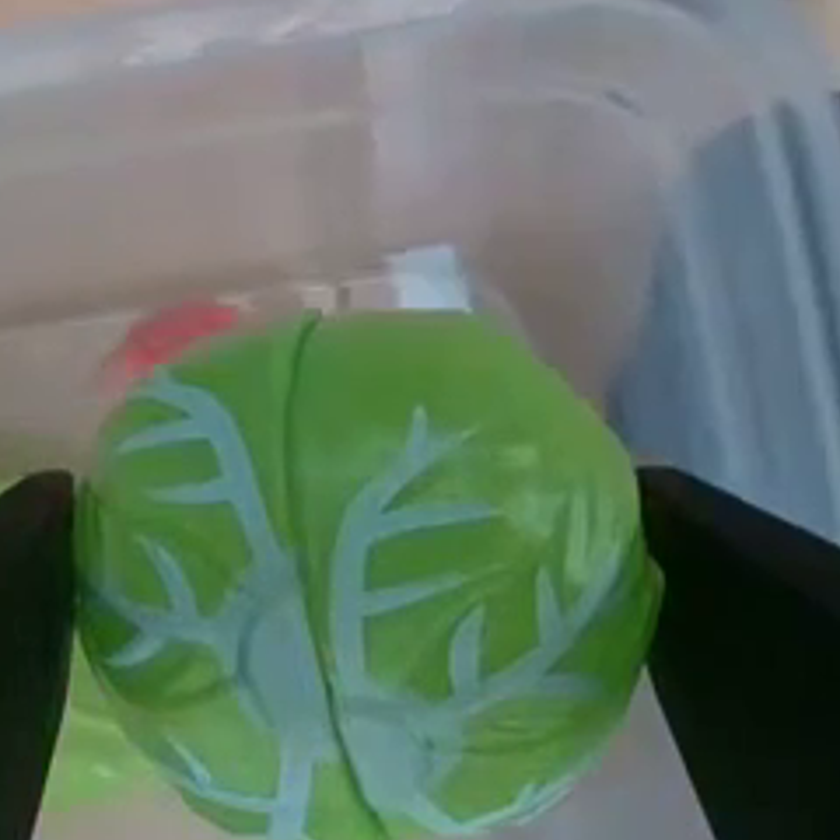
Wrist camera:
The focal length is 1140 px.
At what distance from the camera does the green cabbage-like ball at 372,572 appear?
~8.8 centimeters
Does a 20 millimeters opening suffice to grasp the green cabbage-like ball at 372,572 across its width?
No
